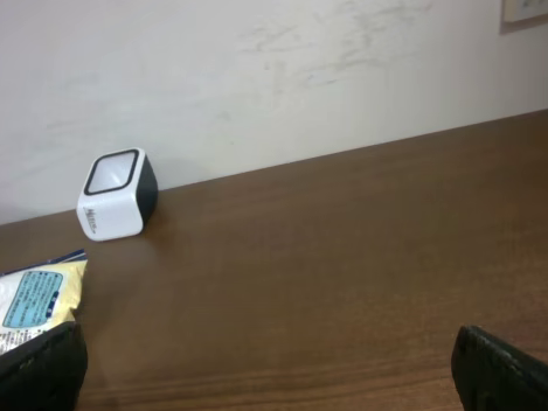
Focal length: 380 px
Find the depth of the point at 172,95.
22.7 in
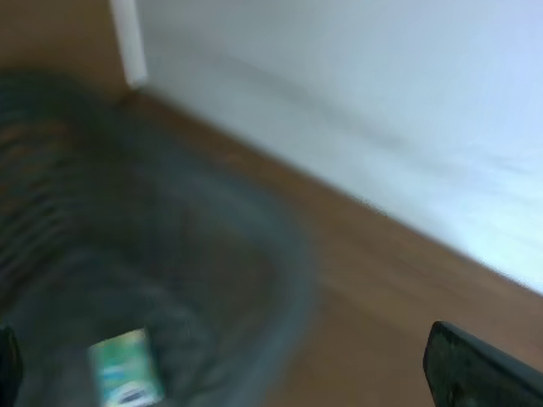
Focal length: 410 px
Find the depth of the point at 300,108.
22.4 in
